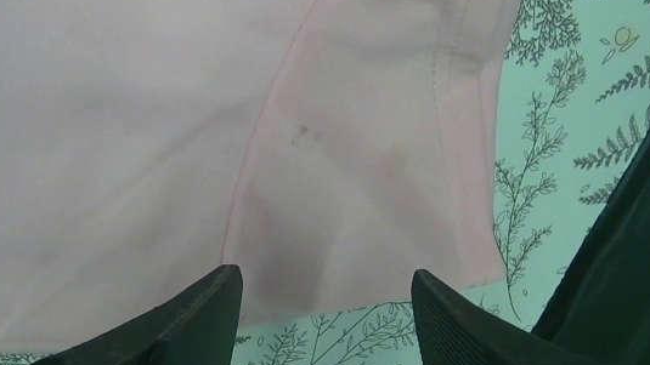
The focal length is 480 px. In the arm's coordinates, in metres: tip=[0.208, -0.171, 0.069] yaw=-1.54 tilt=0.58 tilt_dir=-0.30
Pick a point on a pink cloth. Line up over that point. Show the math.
Pink cloth: at (116, 52)
Where the gripper would land: (295, 218)
Offset right in the picture ~ -0.063 m
Offset up in the picture ~ 0.067 m
Picture right, in the arm's axes = (cos(yaw), sin(yaw)) = (cos(-1.54), sin(-1.54)) = (0.031, -1.000)
Picture up, in the arm's axes = (-sin(yaw), cos(yaw)) = (1.000, 0.031)
Move = offset right * picture right + offset up * picture up = -0.063 * (0.031, -1.000) + 0.067 * (1.000, 0.031) = (0.065, 0.065) m
Target = tip + move = (0.208, -0.171) + (0.065, 0.065) = (0.273, -0.106) m
Distance to move = sqrt(0.065**2 + 0.065**2) = 0.092 m
Already lined up (within 0.02 m)? 0.092 >= 0.02, so no
